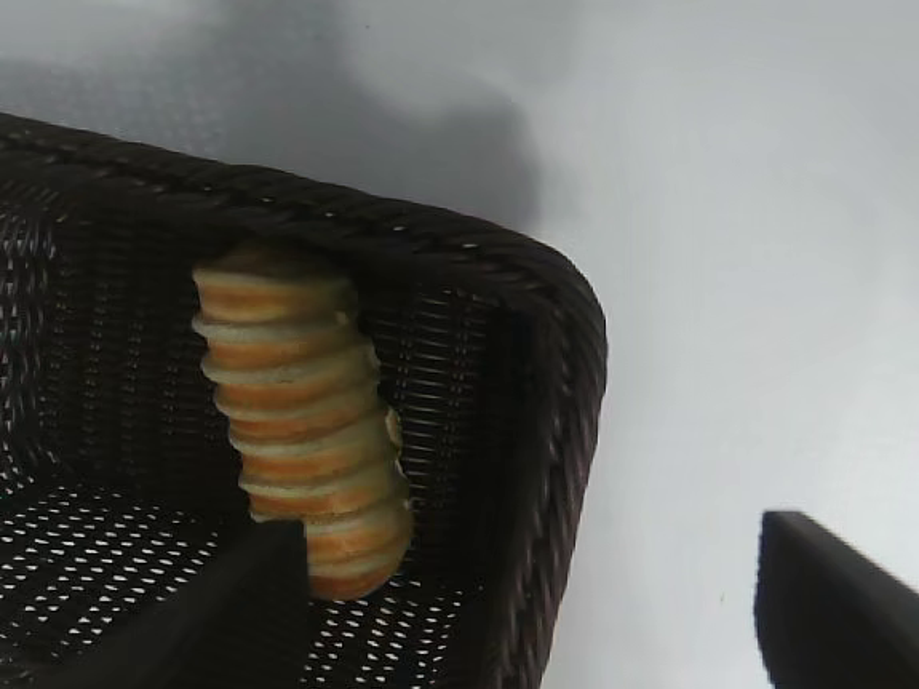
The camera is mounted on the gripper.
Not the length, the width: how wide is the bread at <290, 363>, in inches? About 2.4 inches
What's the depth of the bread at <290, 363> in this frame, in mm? About 320 millimetres
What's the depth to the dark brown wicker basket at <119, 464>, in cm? About 37.6 centimetres
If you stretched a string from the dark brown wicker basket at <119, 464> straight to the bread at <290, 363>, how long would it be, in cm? About 11.7 centimetres
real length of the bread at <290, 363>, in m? About 0.151 metres
